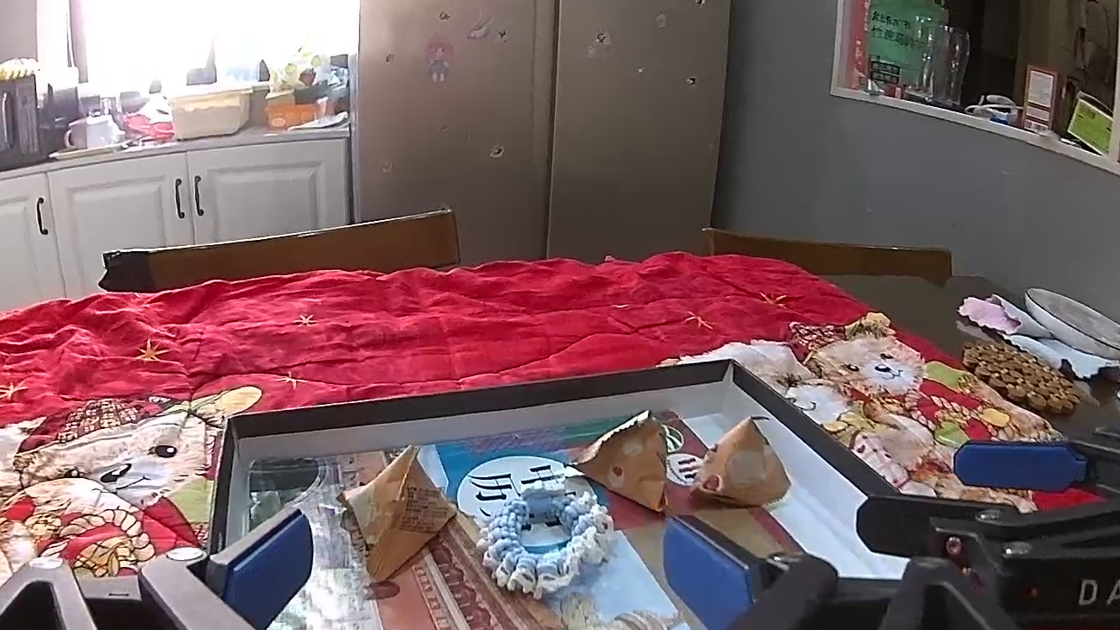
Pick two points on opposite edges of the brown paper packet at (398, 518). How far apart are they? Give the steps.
Actual span ≈ 3.9 cm
Edges: (371, 480), (420, 549)
Span in pixels = sqrt((420 - 371)^2 + (549 - 480)^2) = 85 px
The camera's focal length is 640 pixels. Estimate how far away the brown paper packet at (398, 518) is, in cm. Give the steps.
Depth = focal length * actual span / span in pixels = 640 * 3.9 / 85 = 29.4 cm
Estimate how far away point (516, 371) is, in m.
0.462
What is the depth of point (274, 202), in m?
1.665
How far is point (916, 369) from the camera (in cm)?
48.2
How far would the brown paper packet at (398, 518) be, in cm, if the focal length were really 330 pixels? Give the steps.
Depth = focal length * actual span / span in pixels = 330 * 3.9 / 85 = 15.1 cm
